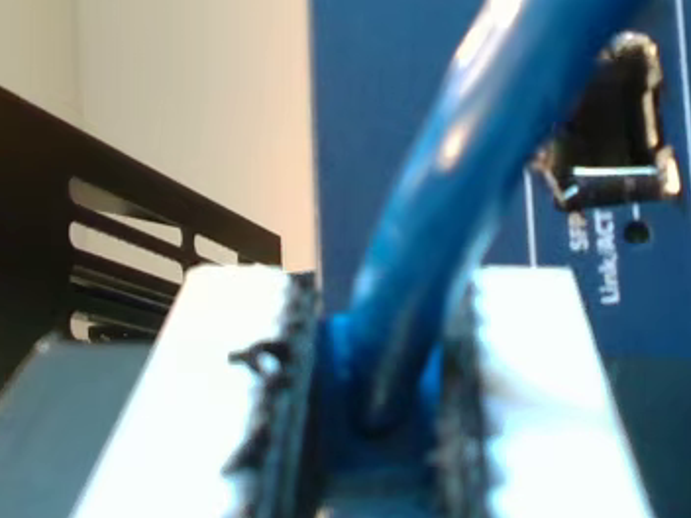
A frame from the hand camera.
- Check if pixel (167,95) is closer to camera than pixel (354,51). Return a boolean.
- false
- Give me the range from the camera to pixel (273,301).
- 99 millimeters
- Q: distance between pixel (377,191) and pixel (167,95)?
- 3106 millimeters
